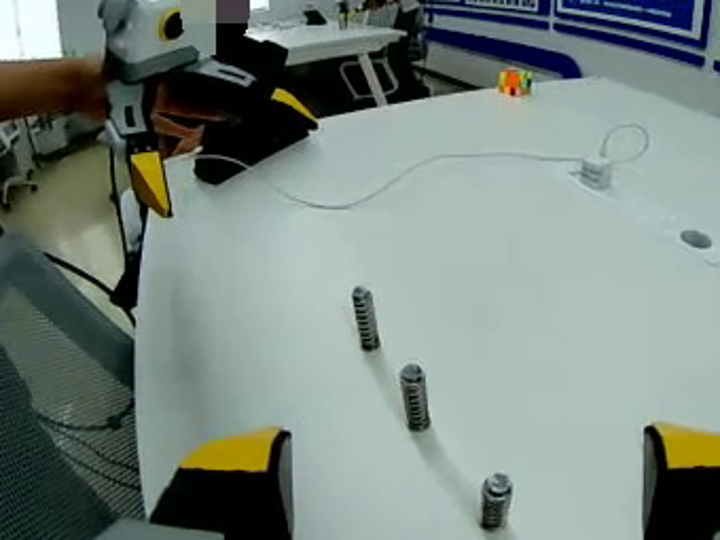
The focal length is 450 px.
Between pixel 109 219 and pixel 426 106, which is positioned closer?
pixel 426 106

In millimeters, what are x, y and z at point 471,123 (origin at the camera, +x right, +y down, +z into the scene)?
(202, -273, 783)

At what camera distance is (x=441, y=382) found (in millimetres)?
323

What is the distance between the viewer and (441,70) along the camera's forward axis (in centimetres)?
412.9

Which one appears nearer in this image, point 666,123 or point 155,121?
point 155,121

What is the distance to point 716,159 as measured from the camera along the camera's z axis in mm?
569

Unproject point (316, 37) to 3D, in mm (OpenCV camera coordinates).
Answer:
(-309, -1316, 2332)

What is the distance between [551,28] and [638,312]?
2.912 metres

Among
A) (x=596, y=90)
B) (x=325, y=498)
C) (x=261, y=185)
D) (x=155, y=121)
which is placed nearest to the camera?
(x=325, y=498)

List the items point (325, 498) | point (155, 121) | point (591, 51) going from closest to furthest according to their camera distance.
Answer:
point (325, 498)
point (155, 121)
point (591, 51)

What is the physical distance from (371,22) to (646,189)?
260.0 centimetres

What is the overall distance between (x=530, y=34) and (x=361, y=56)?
144.3 cm

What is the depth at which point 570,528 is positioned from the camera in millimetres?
211

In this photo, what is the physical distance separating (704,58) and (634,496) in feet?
7.630

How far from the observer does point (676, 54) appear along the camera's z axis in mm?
1682

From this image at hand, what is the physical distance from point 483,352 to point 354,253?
192 millimetres

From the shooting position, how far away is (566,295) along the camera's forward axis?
14.80 inches

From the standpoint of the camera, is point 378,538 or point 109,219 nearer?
point 378,538

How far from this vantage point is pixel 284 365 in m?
0.359

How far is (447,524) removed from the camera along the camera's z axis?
0.232 meters

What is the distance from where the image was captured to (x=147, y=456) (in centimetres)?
29.5

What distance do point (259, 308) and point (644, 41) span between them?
98.29 inches

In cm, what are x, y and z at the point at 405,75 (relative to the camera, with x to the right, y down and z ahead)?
(24.7, -120.9, 259.5)
